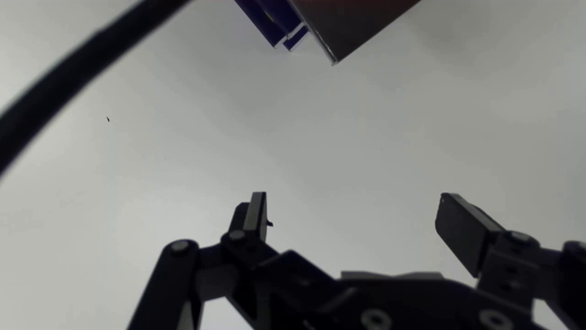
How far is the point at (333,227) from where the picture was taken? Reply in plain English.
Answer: It's 29.7 cm away.
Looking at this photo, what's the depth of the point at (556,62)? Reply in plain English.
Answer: Its depth is about 25.3 cm.
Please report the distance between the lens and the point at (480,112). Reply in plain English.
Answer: 26.5 cm.
